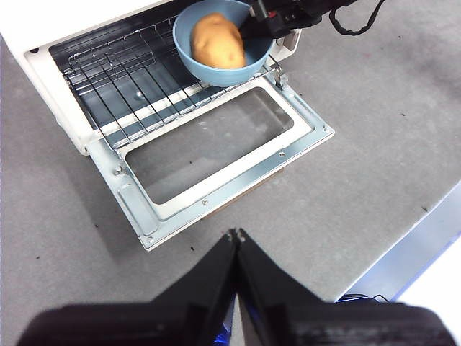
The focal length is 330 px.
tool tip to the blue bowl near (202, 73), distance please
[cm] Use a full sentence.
The gap from the gripper tips to the blue bowl near (202, 73) is around 30.5 cm.
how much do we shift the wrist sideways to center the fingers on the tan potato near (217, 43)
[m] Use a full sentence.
The left/right gap between the gripper fingers and the tan potato near (217, 43) measures 0.022 m left.
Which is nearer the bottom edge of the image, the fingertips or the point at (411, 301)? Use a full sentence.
The point at (411, 301) is nearer the bottom of the image than the fingertips.
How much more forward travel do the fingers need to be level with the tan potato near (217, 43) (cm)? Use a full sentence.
The axial distance from the jaws to the tan potato near (217, 43) is 29.9 cm.
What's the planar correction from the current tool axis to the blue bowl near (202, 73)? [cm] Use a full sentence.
The sideways and vertical offset from the gripper's axis to the blue bowl near (202, 73) is 4.0 cm left and 4.6 cm up.
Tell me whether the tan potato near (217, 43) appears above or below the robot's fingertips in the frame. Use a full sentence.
The tan potato near (217, 43) appears above the robot's fingertips in the frame.
